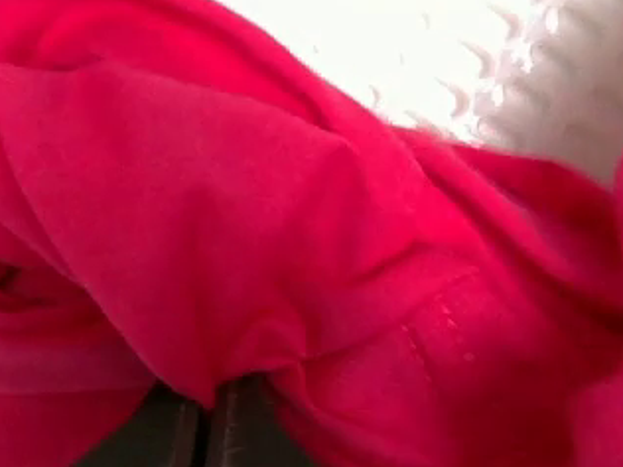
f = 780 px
For this image, determine the depth of the spot at (x=436, y=406). (in millimetres) Tell me briefly. Depth: 143 millimeters.
Does the spot at (x=125, y=190) appear closer to the camera than the spot at (x=436, y=56) in this picture? Yes
How far back from the lens is the spot at (x=363, y=201) (millimetres)? Answer in a sentence. The spot at (x=363, y=201) sits about 141 millimeters away.
Looking at this photo, what's the depth of the spot at (x=202, y=158) (millimetres)? Tell me briefly. Maybe 132 millimeters.
